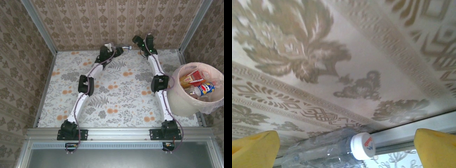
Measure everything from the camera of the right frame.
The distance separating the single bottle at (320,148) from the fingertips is 14.7 centimetres.
